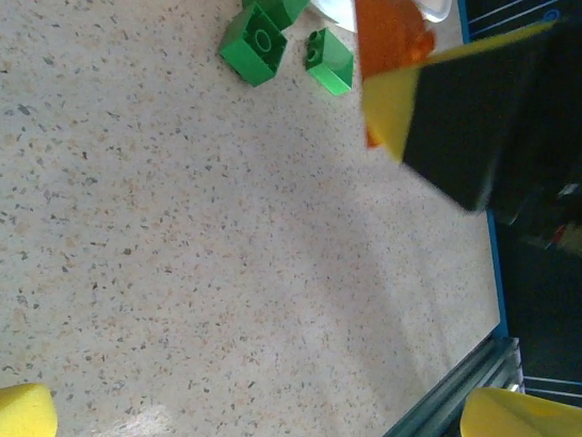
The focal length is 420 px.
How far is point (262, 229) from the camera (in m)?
0.265
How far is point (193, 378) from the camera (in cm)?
22.0
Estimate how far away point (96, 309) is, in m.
0.187
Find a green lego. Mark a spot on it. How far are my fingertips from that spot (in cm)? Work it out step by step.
Where the fingertips would meet: at (257, 407), depth: about 9.3 cm
Green lego: at (328, 58), depth: about 30.4 cm
Ahead = object depth - fingertip depth = 30.4 - 9.3 = 21.1 cm
Right of the fingertips: about 5.6 cm
Down from the fingertips: about -17.9 cm
Total distance = sqrt(ahead^2 + right^2 + down^2) = sqrt(21.1^2 + 5.6^2 + (-17.9)^2) = 28.2 cm
